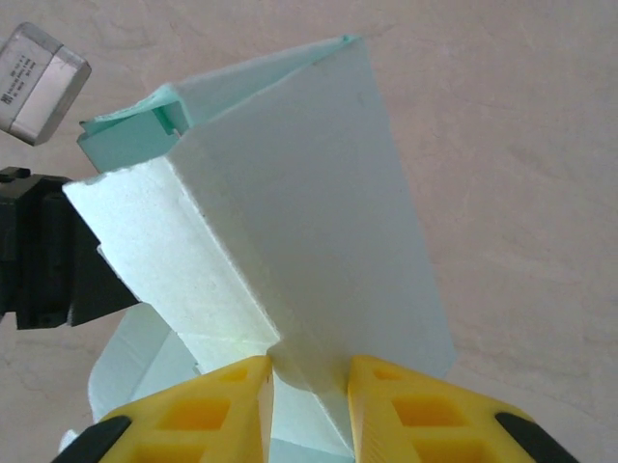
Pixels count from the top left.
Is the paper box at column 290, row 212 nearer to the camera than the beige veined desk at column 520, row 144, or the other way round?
The paper box.
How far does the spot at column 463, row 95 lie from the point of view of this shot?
31.4 centimetres.
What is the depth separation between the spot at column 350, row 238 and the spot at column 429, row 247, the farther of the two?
18.5 centimetres.
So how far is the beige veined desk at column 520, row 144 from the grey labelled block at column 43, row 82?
30.9 centimetres.
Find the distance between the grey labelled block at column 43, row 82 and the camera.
15.0 centimetres.
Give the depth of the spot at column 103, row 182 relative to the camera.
8.8 centimetres.
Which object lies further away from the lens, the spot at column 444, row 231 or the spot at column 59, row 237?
The spot at column 444, row 231.
